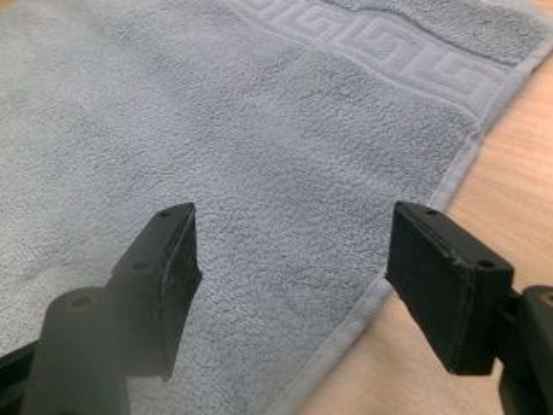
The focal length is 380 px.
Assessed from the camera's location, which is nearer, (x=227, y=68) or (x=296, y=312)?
(x=296, y=312)

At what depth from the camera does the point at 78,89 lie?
22.5 centimetres

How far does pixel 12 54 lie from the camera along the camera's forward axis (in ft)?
0.83

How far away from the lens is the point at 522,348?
0.06 metres

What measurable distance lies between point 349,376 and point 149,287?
0.09 m

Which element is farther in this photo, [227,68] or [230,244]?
[227,68]

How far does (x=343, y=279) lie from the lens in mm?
144

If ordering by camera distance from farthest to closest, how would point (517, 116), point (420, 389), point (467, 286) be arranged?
point (517, 116), point (420, 389), point (467, 286)

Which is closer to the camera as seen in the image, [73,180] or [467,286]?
[467,286]

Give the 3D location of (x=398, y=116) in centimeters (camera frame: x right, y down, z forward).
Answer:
(6.0, -4.5, 18.8)

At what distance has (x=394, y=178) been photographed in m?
0.17

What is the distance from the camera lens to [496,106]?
18.4 cm

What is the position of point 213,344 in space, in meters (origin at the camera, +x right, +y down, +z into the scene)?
(-0.023, 0.050, 0.135)

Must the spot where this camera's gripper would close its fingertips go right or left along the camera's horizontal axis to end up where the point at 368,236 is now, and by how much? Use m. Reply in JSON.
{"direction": "right", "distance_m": 0.033}

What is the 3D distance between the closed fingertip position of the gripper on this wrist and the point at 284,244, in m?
0.04

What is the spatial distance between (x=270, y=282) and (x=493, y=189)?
0.331 feet

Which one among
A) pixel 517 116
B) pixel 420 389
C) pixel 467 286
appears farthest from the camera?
pixel 517 116

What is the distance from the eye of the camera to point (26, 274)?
6.22 inches

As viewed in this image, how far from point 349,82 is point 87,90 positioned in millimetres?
156

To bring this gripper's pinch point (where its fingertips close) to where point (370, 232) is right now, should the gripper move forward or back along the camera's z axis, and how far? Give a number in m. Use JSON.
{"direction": "forward", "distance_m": 0.040}

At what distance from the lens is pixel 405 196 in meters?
0.16

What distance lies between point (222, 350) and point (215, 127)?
11.2 cm

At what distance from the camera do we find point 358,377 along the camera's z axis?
0.417 ft

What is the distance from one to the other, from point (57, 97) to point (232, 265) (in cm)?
16.3

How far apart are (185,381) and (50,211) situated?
107mm

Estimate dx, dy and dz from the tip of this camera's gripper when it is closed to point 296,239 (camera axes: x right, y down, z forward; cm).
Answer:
(0.4, 0.7, 4.4)

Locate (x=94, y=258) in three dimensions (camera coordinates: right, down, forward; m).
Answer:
(-0.079, 0.022, 0.159)
